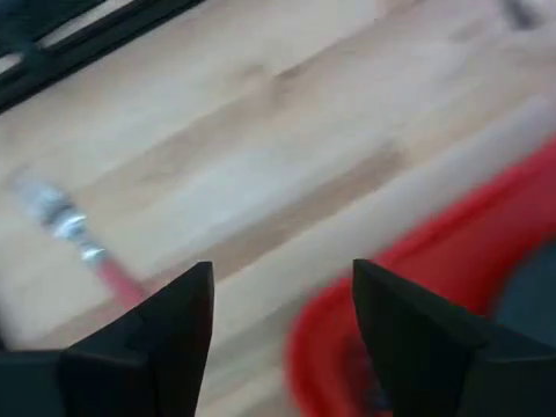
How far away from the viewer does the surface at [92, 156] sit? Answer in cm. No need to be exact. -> 31 cm
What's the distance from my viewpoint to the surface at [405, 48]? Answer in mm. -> 351 mm
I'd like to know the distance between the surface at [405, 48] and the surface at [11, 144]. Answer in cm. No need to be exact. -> 36 cm
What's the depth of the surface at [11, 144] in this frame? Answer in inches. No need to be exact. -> 12 in
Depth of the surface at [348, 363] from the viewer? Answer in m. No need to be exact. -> 0.32 m
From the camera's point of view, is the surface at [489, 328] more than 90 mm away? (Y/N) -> N
